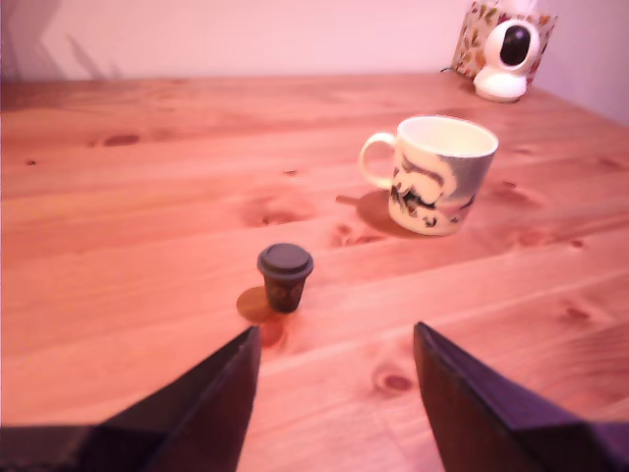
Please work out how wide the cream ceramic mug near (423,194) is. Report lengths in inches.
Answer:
~4.1 inches
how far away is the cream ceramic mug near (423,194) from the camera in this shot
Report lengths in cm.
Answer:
~37.2 centimeters
